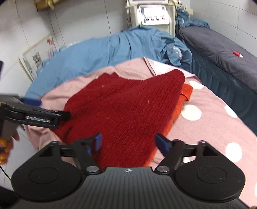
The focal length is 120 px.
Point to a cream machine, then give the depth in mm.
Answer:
(152, 14), 792 mm

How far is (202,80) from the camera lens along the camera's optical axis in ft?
3.335

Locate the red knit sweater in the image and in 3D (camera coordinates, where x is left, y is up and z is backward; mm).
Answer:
(125, 109), at (6, -9, -245)

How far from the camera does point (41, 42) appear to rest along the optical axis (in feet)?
2.467

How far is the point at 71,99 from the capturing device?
295mm

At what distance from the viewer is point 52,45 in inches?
37.15

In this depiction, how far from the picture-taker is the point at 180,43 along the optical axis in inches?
22.70

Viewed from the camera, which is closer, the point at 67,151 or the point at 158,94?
the point at 67,151

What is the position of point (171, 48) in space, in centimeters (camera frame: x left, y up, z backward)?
(-22.6, 30.1, -55.7)

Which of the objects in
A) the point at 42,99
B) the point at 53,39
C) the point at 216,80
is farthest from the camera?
the point at 53,39

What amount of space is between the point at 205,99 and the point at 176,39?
385mm

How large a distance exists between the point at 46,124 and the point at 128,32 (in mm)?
685

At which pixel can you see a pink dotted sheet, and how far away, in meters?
[209,103], 0.382 meters

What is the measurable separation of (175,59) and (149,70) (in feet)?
0.599

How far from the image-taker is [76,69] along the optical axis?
1.468ft

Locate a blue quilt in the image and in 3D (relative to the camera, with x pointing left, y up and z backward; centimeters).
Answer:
(90, 56), at (17.0, 21.7, -48.9)

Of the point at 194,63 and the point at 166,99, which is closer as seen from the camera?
the point at 166,99

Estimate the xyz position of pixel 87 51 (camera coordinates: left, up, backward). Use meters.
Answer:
(0.189, 0.246, -0.497)

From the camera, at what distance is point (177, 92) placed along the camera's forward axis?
0.831 feet

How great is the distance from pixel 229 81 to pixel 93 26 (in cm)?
144.0

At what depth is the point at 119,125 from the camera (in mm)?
227
